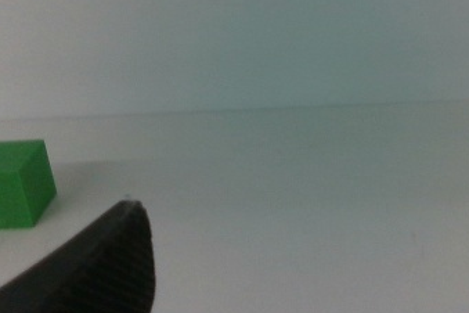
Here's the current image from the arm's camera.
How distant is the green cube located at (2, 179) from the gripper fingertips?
42.3 cm

